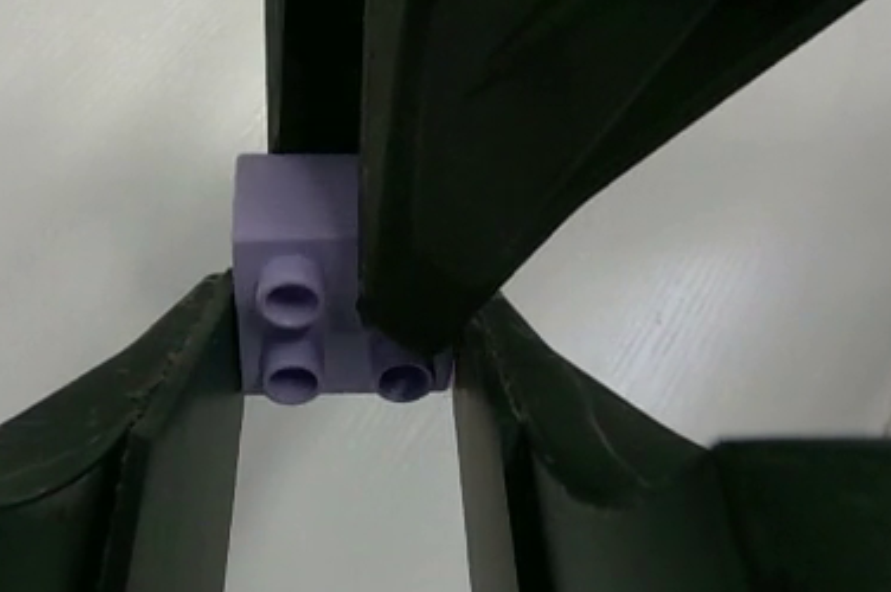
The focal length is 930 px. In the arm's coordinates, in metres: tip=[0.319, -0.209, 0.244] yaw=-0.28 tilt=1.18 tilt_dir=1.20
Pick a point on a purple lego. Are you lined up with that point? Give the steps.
Purple lego: pixel (304, 344)
Where the gripper would land, going straight down: (348, 296)
Error right in the image ≈ -0.009 m
Error up in the image ≈ -0.010 m
Image right, in the arm's axes = (cos(yaw), sin(yaw)) = (cos(-0.28), sin(-0.28)) = (0.961, -0.276)
Image up, in the arm's axes = (-sin(yaw), cos(yaw)) = (0.276, 0.961)
Move = error right * image right + error up * image up = -0.009 * (0.961, -0.276) + (-0.010) * (0.276, 0.961) = (-0.011, -0.007) m
Goal = tip + move = (0.319, -0.209) + (-0.011, -0.007) = (0.308, -0.216) m
Distance to move = sqrt((-0.011)^2 + (-0.007)^2) = 0.013 m
Lined up (within 0.02 m)? 0.013 < 0.02, so yes
